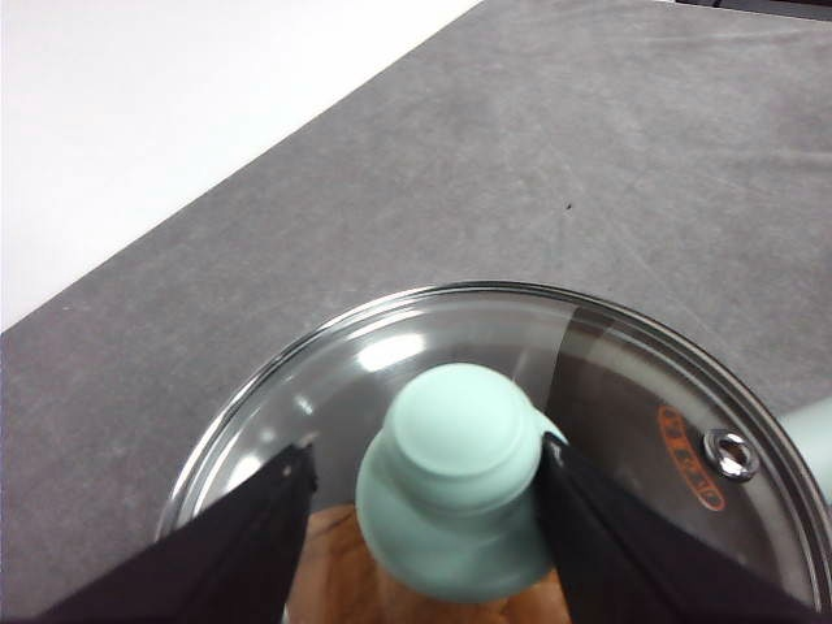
(1) Numbering them 1 and 2 from the left in this photo, which gets number 1, the lid located at column 624, row 391 or the orange-brown potato located at column 341, row 572?
Solution: the orange-brown potato
(2) If the photo were cut vertically halfway between the lid located at column 624, row 391 and the orange-brown potato located at column 341, row 572, would the orange-brown potato located at column 341, row 572 be on the left or right piece?
Solution: left
